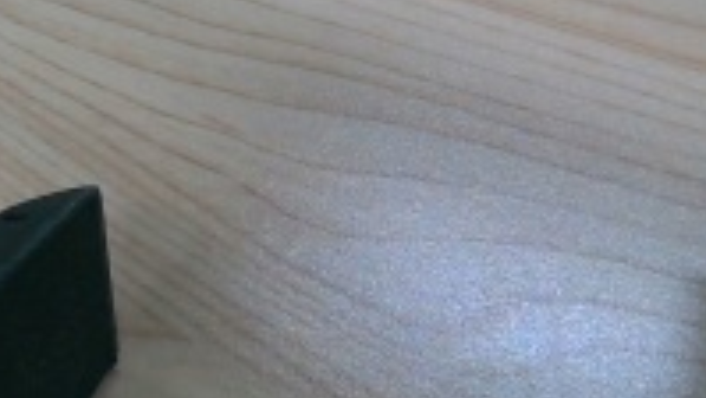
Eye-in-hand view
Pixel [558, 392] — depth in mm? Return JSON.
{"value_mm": 70}
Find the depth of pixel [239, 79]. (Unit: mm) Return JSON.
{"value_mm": 84}
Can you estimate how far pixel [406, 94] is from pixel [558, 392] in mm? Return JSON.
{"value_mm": 34}
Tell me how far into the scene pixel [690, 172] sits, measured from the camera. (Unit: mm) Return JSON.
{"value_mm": 80}
